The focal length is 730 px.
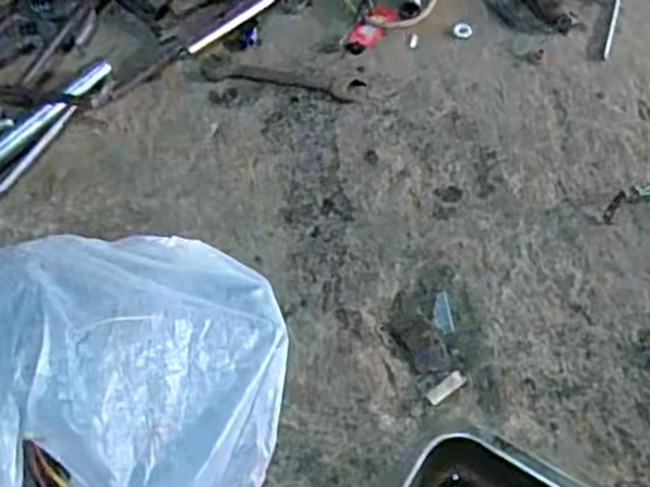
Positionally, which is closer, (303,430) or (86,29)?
(303,430)

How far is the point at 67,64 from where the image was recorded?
73.7 centimetres

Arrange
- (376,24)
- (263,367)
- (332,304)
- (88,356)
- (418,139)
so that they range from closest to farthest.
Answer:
(88,356), (263,367), (332,304), (418,139), (376,24)

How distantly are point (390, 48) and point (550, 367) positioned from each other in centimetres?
35.1

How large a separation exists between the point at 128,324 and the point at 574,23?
52.2 cm

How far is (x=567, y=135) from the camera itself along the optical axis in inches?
25.97

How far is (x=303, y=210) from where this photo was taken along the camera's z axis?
2.094ft

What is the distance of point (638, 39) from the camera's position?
71.0 cm

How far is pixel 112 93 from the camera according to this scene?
0.71 metres

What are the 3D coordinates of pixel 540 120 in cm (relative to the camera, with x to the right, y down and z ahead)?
(19.9, -11.3, 66.9)

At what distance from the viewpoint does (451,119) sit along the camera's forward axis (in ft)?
2.22

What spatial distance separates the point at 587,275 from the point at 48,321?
15.99 inches

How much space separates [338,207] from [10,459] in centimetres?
32.1

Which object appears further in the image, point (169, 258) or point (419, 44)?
point (419, 44)

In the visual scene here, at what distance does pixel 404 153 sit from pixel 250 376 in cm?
26.2

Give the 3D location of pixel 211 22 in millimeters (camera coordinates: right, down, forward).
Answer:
(-114, -224, 744)

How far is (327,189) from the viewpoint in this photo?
0.65m

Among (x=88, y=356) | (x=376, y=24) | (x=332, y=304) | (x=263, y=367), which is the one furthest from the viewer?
(x=376, y=24)

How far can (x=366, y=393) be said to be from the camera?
0.56m

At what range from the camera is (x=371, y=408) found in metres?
0.55

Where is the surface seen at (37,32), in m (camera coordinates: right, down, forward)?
(-0.292, -0.214, 0.754)

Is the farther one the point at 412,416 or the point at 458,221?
the point at 458,221

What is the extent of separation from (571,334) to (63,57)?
0.55 m
